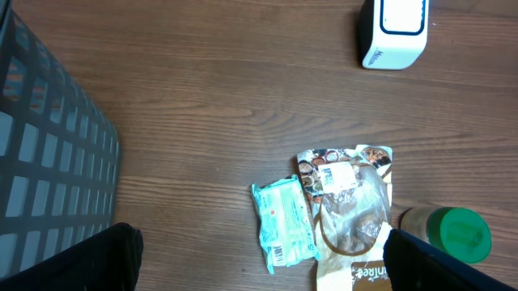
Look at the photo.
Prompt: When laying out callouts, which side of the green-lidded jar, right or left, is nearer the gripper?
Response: left

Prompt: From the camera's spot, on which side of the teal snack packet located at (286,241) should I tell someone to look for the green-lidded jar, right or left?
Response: right

